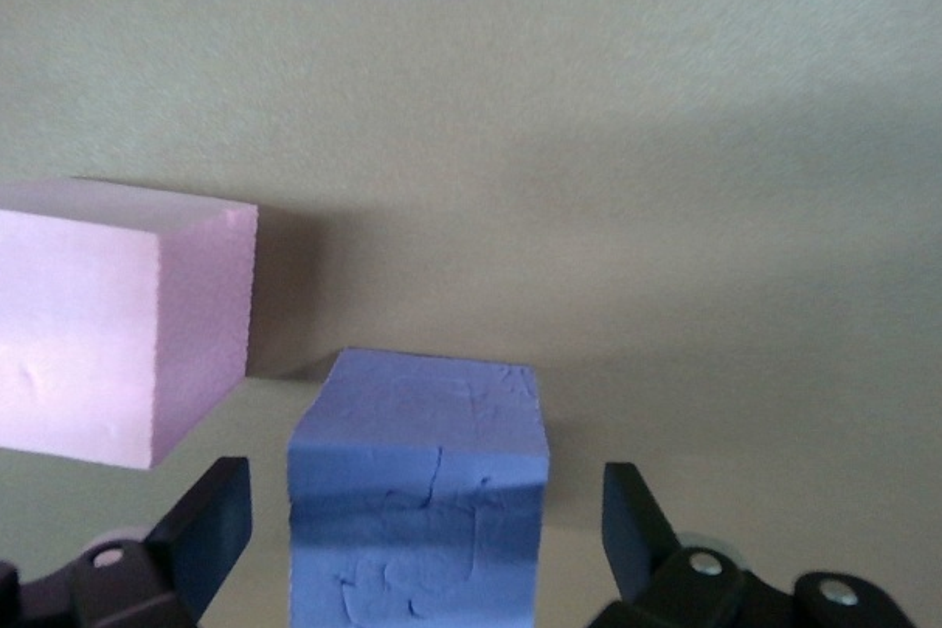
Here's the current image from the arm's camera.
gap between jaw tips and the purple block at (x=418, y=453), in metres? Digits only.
0.03
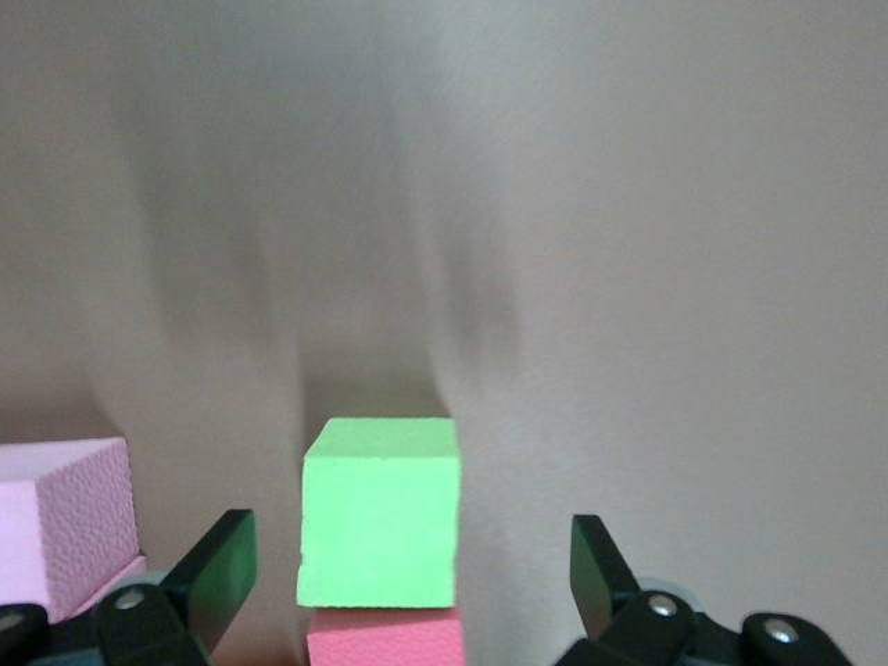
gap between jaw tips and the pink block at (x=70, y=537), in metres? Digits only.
0.15
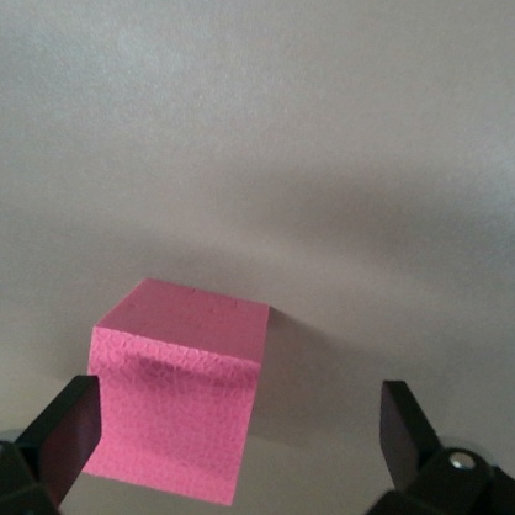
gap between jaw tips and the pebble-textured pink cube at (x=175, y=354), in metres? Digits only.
0.03
